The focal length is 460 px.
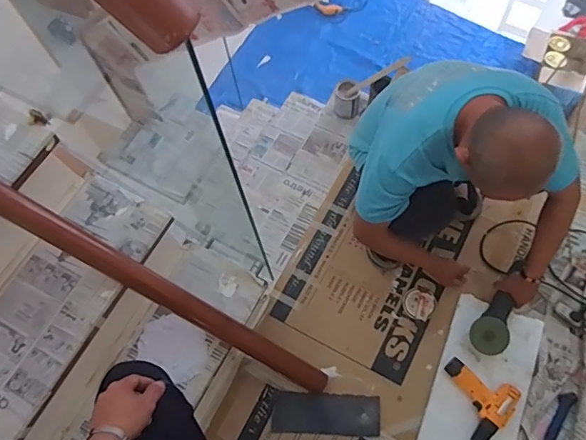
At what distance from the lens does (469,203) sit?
60.46 inches

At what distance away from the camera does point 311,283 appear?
1508mm

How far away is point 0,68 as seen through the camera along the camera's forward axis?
46.77 inches

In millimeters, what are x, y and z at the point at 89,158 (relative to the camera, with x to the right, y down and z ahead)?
(-675, -202, 1559)

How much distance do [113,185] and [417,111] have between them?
2.599ft

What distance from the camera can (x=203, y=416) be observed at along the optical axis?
1.349 m

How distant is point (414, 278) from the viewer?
1.468 m

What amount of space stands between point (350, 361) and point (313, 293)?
24.1 cm

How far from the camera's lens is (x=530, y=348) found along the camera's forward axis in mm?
1328

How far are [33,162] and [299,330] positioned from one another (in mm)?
870

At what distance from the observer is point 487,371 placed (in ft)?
4.368

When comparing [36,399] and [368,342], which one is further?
[368,342]

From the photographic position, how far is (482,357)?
1.350 m

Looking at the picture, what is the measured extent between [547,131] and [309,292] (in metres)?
0.881

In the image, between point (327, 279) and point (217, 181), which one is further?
point (217, 181)

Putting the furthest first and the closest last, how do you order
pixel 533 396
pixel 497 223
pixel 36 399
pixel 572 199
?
pixel 497 223, pixel 533 396, pixel 572 199, pixel 36 399

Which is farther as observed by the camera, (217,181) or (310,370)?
(217,181)

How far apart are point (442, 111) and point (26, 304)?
42.02 inches

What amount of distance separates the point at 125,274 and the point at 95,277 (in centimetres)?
7.2

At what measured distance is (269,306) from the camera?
1485 millimetres

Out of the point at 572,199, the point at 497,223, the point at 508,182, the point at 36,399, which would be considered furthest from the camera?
the point at 497,223

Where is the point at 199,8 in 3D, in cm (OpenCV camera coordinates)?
(-44.0, -99.8, 222.4)

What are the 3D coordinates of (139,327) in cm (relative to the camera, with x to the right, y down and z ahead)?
(-42.3, 29.7, 128.3)
